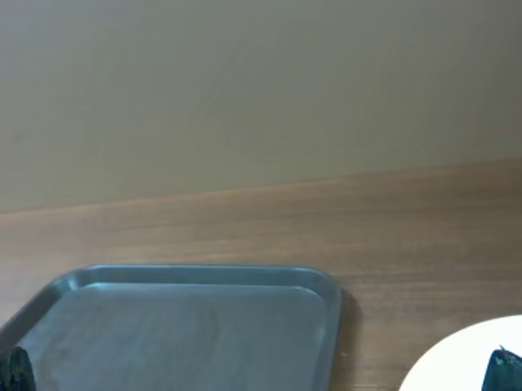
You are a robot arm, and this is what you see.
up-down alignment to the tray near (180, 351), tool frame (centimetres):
down by 19.3
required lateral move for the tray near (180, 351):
left
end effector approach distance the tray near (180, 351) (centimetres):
21.5
